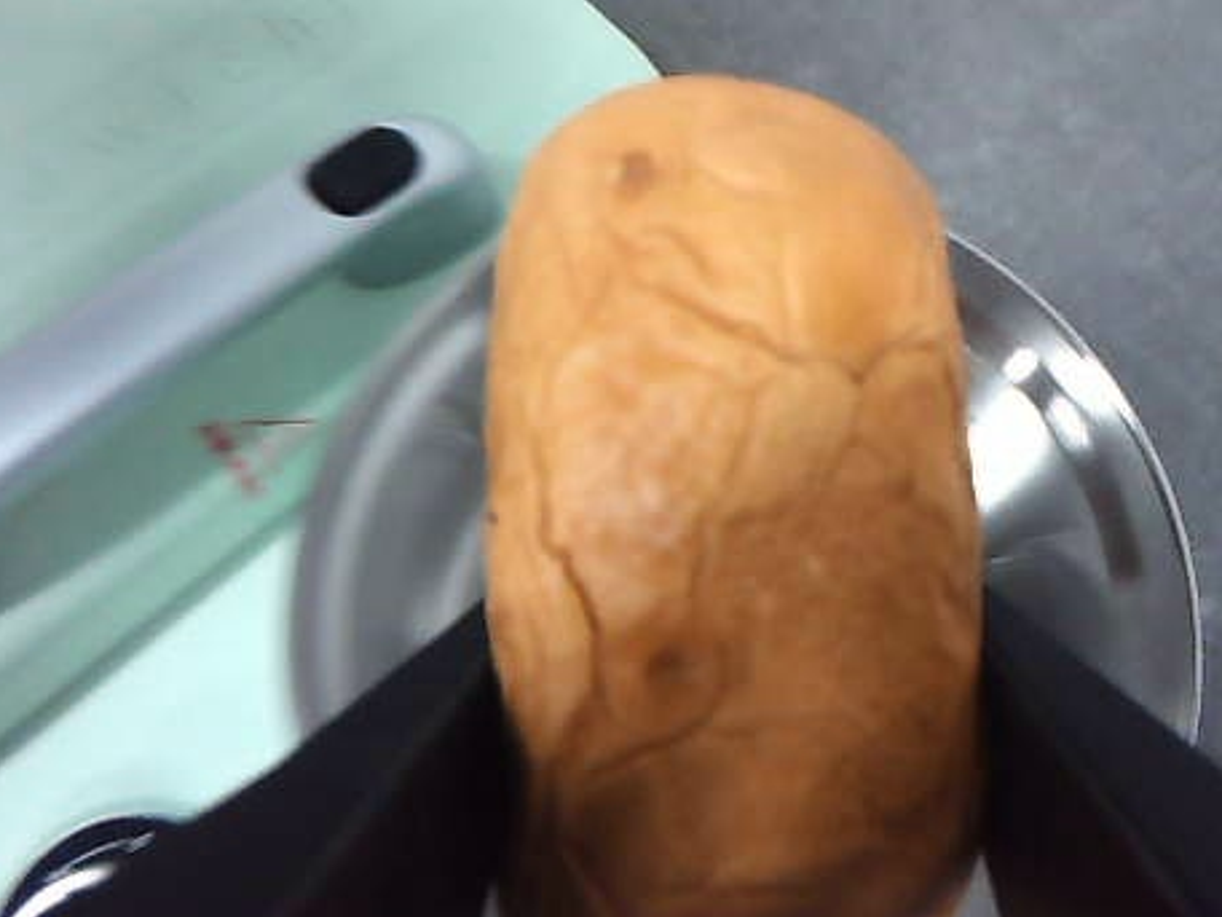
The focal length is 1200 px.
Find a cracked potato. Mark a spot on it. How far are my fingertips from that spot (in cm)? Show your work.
Where the fingertips would meet: at (743, 626), depth ≈ 12.3 cm
Cracked potato: at (732, 516), depth ≈ 10.1 cm
Ahead = object depth - fingertip depth = 10.1 - 12.3 = -2.2 cm
Right of the fingertips ≈ -0.1 cm
Down from the fingertips ≈ -1.5 cm
Straight-line distance = sqrt(ahead^2 + right^2 + down^2) = sqrt((-2.2)^2 + (-0.1)^2 + (-1.5)^2) = 2.7 cm
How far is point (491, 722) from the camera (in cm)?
10.1
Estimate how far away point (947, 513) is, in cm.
11.0
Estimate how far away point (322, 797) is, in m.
0.082
